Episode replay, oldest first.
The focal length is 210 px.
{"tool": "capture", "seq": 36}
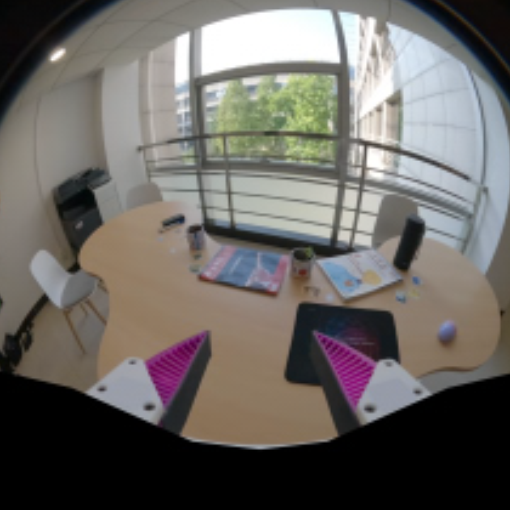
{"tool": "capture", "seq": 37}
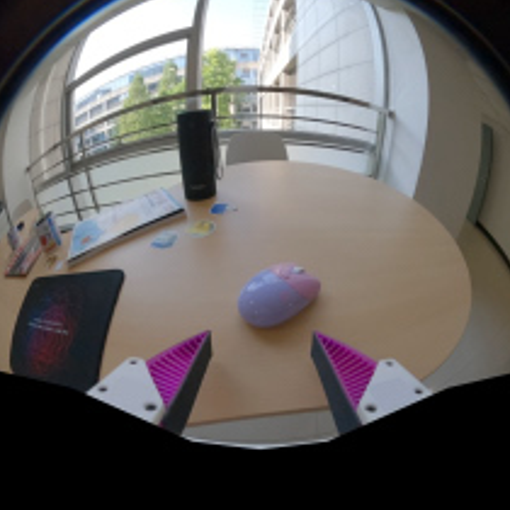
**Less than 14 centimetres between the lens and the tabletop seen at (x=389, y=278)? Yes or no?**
No.

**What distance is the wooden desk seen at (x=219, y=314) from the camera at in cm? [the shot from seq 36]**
58.2 centimetres.

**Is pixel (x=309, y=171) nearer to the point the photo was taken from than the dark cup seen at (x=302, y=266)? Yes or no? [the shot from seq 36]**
No.

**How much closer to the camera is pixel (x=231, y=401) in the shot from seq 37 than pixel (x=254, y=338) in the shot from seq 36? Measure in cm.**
36.1 centimetres.

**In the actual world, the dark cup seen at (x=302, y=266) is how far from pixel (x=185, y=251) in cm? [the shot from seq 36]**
48.8 centimetres.

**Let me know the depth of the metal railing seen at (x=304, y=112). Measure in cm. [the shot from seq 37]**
130.6 centimetres.

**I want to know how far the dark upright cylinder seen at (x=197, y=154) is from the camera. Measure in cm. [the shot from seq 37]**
40.9 centimetres.

